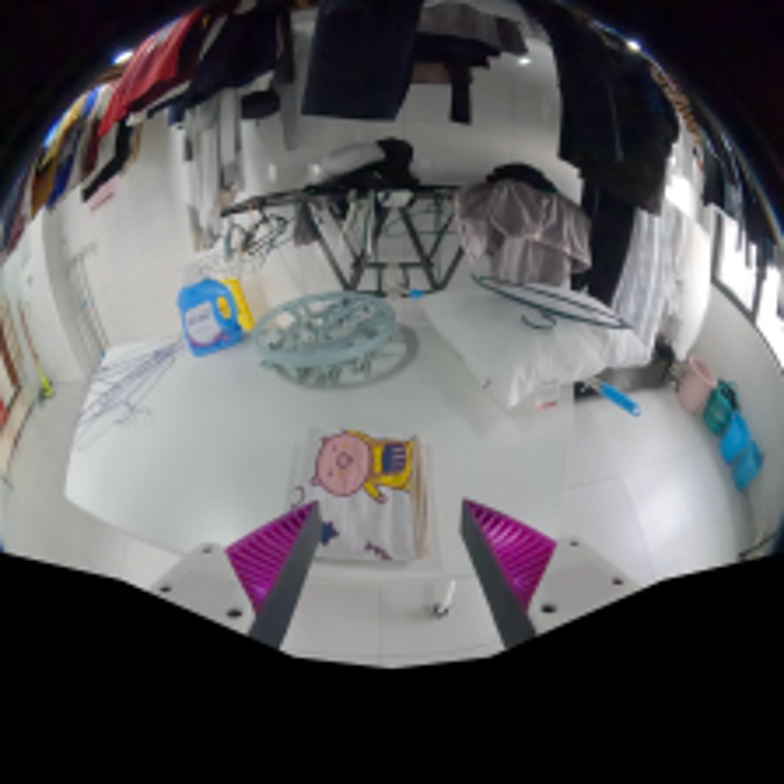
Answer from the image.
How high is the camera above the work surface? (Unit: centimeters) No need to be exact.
37cm
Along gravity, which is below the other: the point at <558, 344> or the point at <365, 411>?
The point at <365, 411>
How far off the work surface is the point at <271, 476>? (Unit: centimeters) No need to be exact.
0cm
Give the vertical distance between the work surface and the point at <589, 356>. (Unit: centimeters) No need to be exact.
10cm
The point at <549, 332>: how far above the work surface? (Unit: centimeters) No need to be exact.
14cm
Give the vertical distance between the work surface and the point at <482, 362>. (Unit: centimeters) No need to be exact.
8cm
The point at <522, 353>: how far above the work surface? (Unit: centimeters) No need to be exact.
11cm
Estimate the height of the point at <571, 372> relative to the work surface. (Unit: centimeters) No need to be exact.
8cm
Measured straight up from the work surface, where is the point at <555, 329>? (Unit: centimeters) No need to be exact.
14cm
